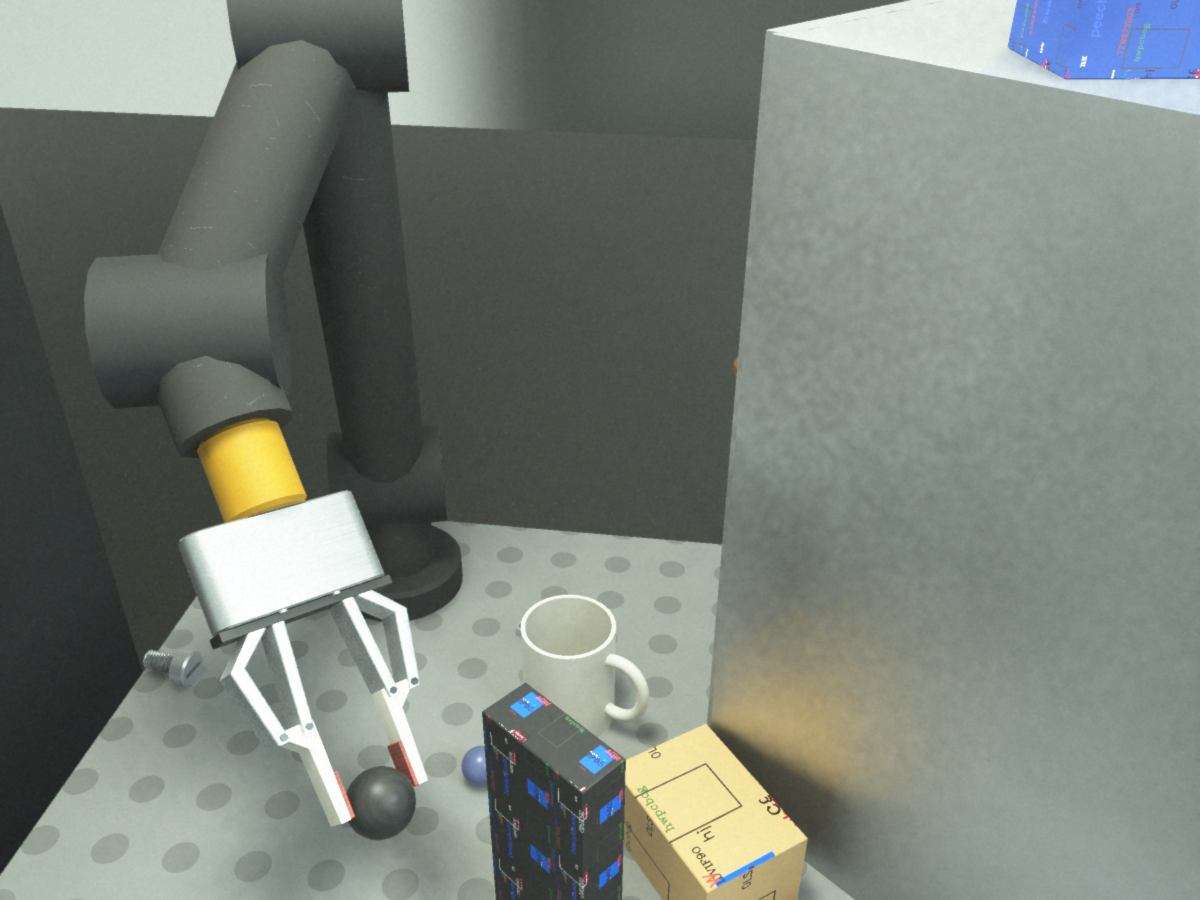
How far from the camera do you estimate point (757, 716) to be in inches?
29.31

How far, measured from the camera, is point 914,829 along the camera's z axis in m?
0.67

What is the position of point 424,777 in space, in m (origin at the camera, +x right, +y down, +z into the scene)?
(-0.101, 0.189, 0.609)

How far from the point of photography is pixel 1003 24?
556 millimetres

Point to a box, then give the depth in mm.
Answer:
(708, 825), 711 mm

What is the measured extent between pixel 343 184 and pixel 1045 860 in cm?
59.4

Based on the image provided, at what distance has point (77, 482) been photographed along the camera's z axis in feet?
3.79

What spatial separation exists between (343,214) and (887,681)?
46.4 centimetres

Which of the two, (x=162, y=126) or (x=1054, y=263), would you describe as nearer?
(x=1054, y=263)

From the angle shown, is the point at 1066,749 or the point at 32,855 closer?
the point at 1066,749

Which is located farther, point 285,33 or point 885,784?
point 885,784

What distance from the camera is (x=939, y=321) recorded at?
1.706ft

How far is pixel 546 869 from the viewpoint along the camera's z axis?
0.66 meters

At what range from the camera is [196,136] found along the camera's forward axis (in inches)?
196.93

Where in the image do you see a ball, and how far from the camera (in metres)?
(475, 766), 0.805 metres

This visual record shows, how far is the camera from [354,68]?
0.63m

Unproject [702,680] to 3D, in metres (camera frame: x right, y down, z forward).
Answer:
(0.089, 0.200, 0.920)

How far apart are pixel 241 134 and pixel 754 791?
1.768 feet

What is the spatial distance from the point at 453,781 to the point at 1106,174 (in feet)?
2.06
